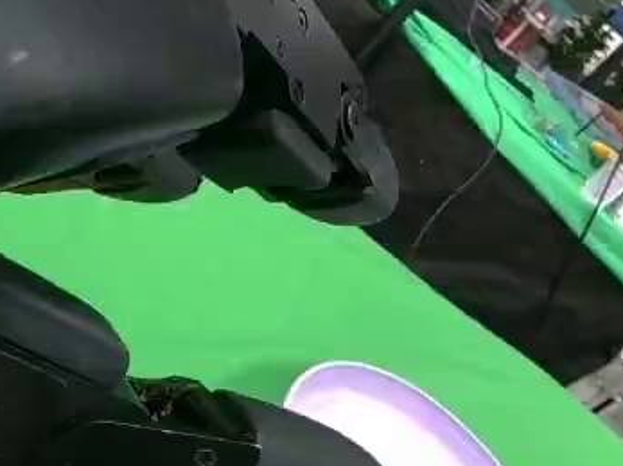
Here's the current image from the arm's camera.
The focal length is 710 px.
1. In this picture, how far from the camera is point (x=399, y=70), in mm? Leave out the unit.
1001
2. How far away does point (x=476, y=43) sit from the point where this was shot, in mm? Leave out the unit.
1268
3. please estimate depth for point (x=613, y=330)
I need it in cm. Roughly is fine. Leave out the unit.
110
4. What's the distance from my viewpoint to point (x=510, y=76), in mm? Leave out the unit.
1344
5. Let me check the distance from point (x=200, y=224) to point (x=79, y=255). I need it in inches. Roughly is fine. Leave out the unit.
4
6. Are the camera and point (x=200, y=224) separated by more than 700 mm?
nope
